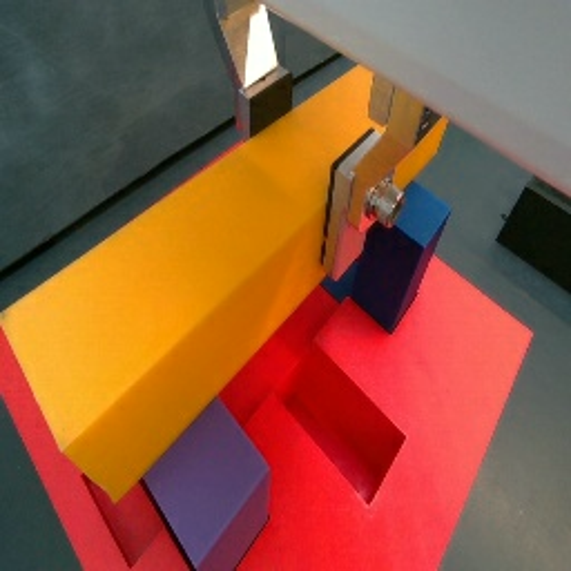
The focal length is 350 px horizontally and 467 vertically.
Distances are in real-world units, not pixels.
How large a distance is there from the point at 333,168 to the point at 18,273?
288 mm

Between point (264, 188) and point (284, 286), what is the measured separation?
0.03 m

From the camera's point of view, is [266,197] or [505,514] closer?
[266,197]

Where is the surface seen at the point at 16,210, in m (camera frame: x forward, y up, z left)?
(0.278, 0.047, 0.211)

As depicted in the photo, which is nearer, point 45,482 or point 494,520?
point 45,482

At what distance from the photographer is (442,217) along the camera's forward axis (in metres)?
0.17

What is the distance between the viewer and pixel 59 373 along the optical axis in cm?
8.2

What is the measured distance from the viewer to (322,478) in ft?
0.54

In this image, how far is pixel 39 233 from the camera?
287 mm

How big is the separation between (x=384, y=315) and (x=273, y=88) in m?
0.12

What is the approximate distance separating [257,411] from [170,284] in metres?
0.10

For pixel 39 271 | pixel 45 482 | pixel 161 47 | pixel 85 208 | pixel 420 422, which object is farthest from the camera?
pixel 161 47

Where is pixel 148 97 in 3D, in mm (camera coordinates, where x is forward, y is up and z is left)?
(333, 138, 125)

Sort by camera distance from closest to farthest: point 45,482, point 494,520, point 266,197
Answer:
point 266,197 < point 45,482 < point 494,520

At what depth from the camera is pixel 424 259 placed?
7.01 inches

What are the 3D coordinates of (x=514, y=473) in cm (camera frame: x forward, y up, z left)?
(22.2, -9.0, -15.1)

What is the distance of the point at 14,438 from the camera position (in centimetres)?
21.9

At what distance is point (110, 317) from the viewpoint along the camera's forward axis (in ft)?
0.30

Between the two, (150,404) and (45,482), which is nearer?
(150,404)

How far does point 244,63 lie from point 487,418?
0.574ft

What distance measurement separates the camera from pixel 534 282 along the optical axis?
0.993 feet

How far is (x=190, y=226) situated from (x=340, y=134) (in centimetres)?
6.6

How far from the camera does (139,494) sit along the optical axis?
0.17m
